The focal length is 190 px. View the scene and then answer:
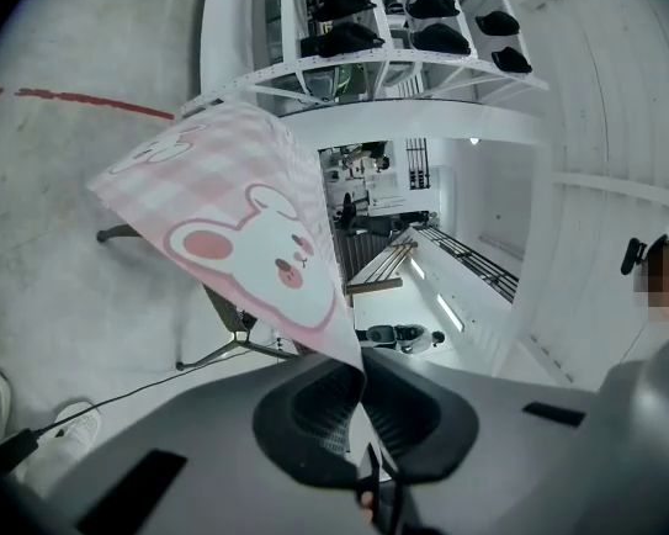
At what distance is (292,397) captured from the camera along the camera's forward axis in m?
0.06

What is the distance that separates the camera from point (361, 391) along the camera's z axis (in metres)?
0.10

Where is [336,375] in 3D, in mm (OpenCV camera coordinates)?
(0, 53, 85)

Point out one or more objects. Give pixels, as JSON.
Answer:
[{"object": "cloth", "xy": [250, 242]}]

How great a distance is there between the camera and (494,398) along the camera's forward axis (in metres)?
0.04

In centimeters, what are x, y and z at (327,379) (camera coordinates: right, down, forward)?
(-0.4, 5.1, 7.9)

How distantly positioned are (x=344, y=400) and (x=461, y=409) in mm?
66

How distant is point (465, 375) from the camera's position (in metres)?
0.06

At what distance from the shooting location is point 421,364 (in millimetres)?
78

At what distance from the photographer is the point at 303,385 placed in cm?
6.9

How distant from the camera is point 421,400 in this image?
0.06m

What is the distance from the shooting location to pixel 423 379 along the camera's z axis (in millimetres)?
65
